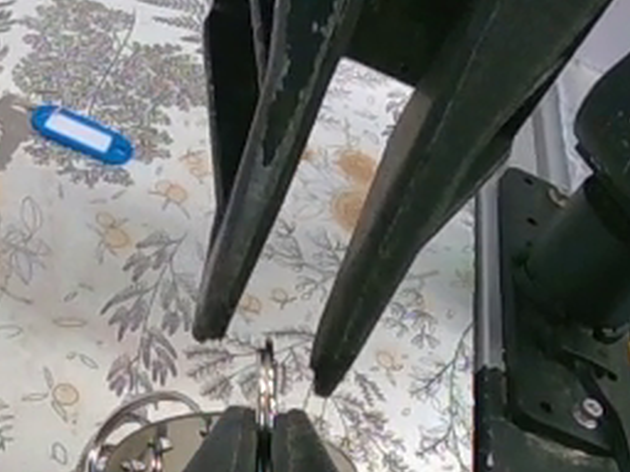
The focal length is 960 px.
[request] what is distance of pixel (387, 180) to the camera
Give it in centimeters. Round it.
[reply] 15 cm.
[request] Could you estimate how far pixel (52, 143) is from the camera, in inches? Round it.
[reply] 17 in.
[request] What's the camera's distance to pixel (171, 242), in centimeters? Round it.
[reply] 42 cm.
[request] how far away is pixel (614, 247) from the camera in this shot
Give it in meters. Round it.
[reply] 0.46 m.
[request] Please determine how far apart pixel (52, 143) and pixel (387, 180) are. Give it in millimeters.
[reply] 319 mm.
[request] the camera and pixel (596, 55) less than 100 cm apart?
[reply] Yes.
